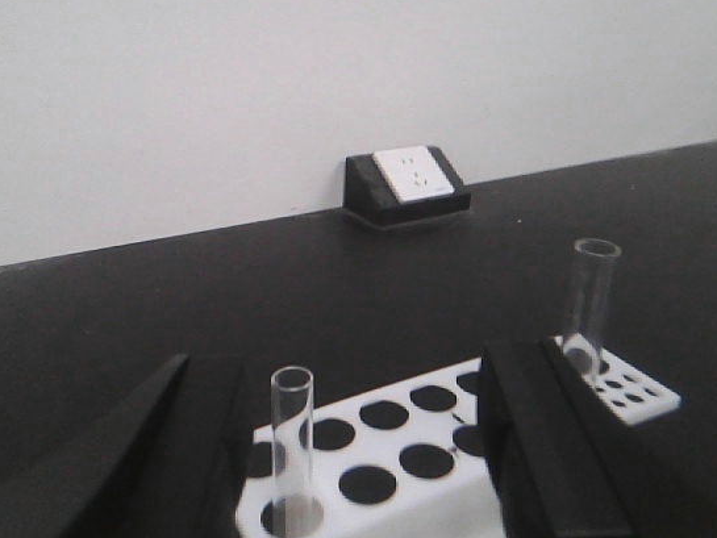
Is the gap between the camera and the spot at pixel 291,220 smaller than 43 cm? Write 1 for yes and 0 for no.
0
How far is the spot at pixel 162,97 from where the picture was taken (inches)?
27.1 in
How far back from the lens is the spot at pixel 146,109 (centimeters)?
68.4 cm
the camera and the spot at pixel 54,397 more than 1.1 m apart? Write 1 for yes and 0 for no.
0
